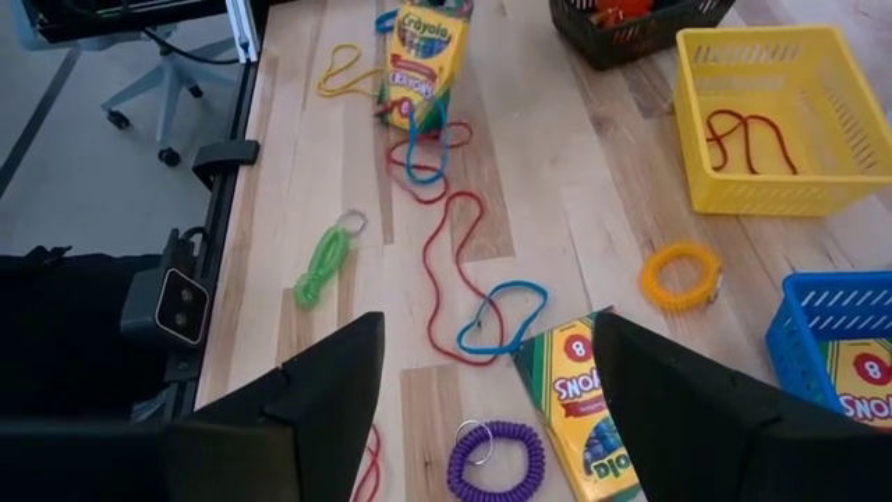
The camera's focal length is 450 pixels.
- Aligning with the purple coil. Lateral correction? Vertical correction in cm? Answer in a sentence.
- Shift 3.3 cm to the right and 13.8 cm down.
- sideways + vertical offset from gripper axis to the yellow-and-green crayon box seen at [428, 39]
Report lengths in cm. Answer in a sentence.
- Shift it 2.5 cm to the left and 8.9 cm up.
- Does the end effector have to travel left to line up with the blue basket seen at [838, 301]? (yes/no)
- no
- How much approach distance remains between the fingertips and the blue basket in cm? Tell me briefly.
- 12.9 cm from the fingertips.
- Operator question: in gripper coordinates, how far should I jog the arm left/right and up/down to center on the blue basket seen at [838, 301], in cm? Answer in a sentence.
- In gripper coordinates, pointing the fingers straight at the blue basket seen at [838, 301] calls for a shift of 20.8 cm to the right and 5.7 cm down.
